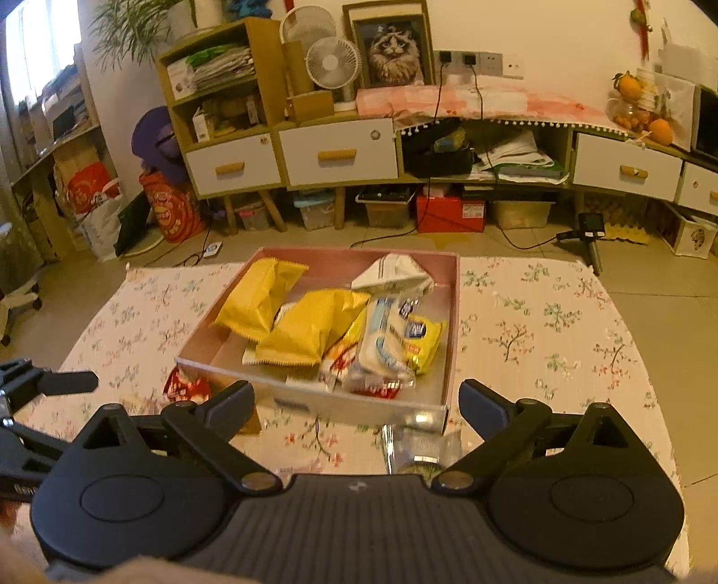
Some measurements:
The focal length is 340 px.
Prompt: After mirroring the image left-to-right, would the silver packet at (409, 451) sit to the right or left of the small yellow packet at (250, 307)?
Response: Left.

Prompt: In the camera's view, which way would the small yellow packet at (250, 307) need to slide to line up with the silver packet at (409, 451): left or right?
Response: Right.

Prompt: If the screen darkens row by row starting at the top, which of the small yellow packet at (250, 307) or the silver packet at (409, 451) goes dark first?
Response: The small yellow packet.

